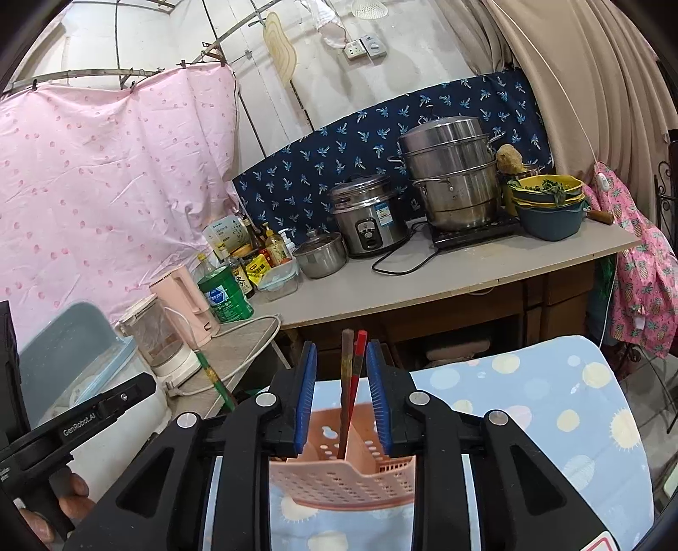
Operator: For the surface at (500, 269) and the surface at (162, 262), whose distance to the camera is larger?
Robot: The surface at (162, 262) sits farther back.
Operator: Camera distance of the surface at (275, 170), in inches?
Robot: Close to 43.5 inches.
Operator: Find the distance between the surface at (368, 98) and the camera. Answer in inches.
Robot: About 37.4 inches.
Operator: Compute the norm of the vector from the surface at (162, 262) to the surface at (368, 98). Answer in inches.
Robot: ~42.3 inches
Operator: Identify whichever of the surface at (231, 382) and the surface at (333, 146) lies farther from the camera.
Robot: That's the surface at (333, 146).
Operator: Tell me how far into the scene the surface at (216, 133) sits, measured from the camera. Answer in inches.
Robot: The surface at (216, 133) sits about 39.0 inches away.
